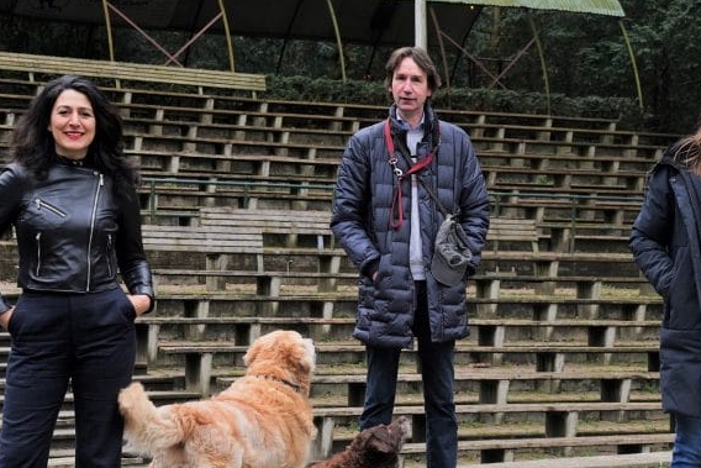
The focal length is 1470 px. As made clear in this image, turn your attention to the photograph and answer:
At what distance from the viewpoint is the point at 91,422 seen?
5.54 meters

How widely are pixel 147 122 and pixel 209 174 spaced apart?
2870 mm

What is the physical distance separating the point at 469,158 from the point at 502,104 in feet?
77.6

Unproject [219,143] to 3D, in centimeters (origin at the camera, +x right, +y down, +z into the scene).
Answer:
(-201, -138, 2295)

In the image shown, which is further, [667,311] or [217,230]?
[217,230]

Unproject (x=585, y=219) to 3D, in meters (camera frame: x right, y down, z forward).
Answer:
(3.66, -0.24, 22.71)

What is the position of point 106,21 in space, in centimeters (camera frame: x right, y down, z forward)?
(-441, -385, 2741)

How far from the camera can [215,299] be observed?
514 inches

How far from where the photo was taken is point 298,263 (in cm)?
1615

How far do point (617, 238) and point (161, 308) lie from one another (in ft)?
26.5

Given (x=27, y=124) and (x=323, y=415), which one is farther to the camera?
(x=323, y=415)

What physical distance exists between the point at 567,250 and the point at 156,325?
7842 millimetres

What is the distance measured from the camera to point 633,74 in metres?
34.0

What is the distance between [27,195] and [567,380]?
8.56m

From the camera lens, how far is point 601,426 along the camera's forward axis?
12.0 meters

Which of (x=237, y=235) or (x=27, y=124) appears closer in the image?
(x=27, y=124)

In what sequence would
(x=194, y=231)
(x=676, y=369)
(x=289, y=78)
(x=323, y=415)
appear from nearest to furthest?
(x=676, y=369), (x=323, y=415), (x=194, y=231), (x=289, y=78)

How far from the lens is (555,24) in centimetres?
3578

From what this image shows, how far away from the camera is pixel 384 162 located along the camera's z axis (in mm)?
7068

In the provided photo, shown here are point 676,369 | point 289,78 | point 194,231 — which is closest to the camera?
point 676,369

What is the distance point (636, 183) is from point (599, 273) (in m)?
7.70

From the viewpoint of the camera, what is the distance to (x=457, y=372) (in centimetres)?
1203

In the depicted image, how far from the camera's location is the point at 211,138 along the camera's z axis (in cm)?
2307
